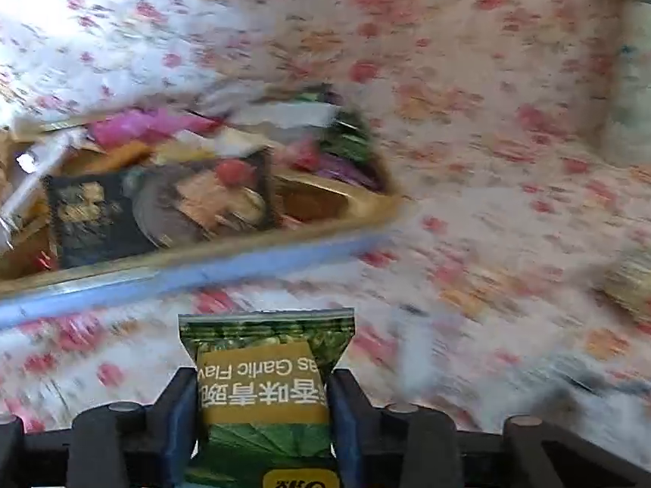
How long would the black cracker packet at pixel (143, 209) be if I held it up to a ruler? Use a full sentence. -> The estimate for the length of the black cracker packet at pixel (143, 209) is 13.4 centimetres.
The black cracker packet at pixel (143, 209) — depth? Use a full sentence. -> From the look of it, the black cracker packet at pixel (143, 209) is 31.6 centimetres from the camera.
Set the gripper width for the black cracker packet at pixel (143, 209): how wide is it? Use a full sentence. -> The true width of the black cracker packet at pixel (143, 209) is 4.9 centimetres.
